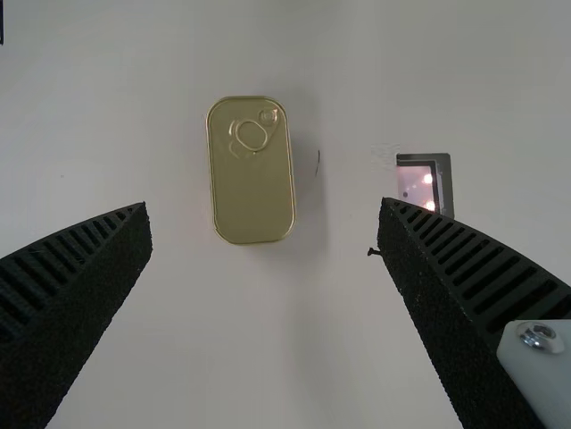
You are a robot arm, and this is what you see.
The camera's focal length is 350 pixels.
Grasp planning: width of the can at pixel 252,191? 0.057 m
